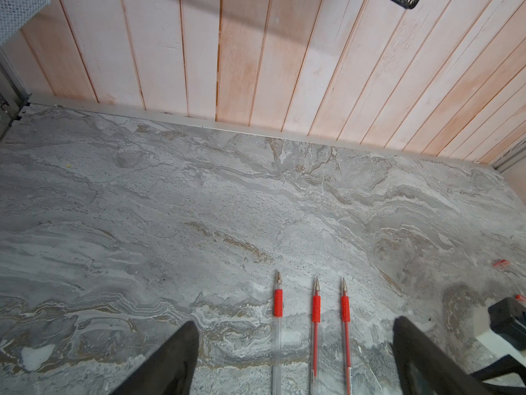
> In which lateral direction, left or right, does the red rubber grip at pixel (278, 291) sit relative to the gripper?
Left
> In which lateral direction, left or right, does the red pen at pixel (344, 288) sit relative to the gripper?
Right
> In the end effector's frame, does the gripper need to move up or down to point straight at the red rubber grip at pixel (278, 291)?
Down
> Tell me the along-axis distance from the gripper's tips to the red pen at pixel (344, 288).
Approximately 16.4 centimeters
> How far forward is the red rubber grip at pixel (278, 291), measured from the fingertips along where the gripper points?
Approximately 13.7 centimeters
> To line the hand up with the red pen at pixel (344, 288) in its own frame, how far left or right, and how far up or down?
6.8 centimeters to the right, 15.4 centimeters down
